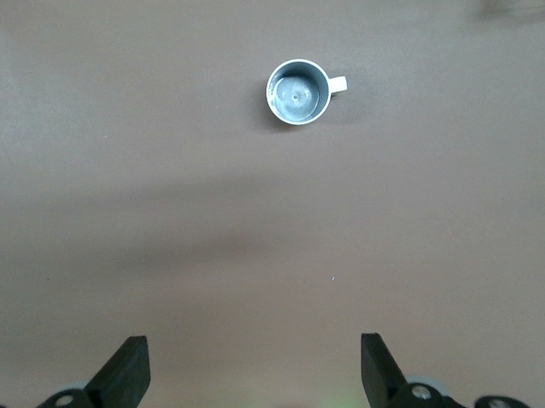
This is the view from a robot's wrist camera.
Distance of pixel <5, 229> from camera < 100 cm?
yes

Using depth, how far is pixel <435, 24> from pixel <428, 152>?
about 19.0 cm

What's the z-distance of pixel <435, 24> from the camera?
about 53.2 cm

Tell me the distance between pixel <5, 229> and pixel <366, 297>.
about 63.3 cm

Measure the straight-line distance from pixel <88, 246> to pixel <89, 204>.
about 7.3 cm

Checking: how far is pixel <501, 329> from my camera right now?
about 63.9 cm

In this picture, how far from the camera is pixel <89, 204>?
about 60.7 cm

